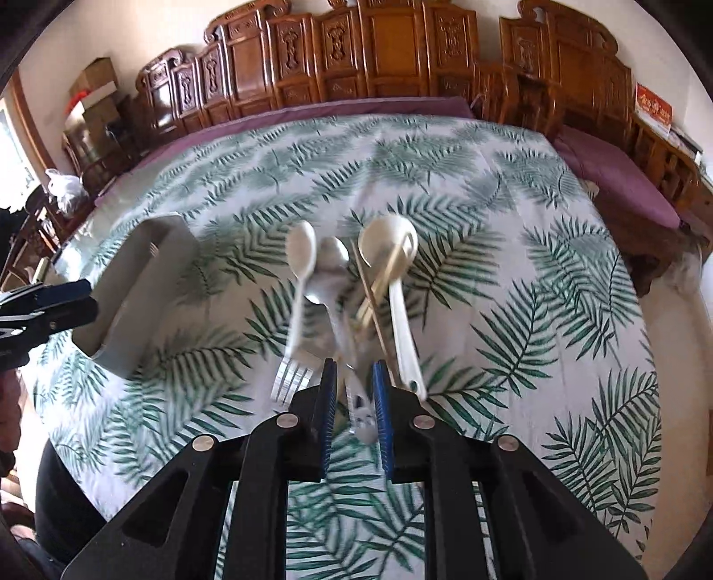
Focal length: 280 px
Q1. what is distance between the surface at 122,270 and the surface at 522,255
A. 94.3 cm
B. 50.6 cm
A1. B

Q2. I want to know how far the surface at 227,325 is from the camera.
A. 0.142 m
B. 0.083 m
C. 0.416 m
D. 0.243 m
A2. D

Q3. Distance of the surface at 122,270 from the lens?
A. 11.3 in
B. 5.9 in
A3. A

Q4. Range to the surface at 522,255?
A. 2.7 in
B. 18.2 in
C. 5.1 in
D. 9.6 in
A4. D

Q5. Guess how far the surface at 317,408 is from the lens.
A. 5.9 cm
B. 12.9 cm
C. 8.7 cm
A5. C

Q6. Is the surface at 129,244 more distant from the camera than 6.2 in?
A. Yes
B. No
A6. A

